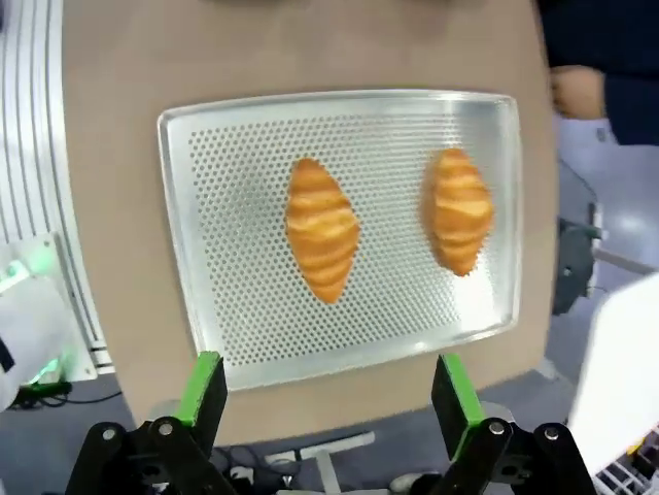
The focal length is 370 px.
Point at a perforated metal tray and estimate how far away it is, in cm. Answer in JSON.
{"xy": [230, 154], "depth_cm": 35.2}
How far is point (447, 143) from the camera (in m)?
0.399
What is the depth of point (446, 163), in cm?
37.8
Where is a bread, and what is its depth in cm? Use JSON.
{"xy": [321, 221], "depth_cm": 34.2}
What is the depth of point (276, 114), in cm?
35.3
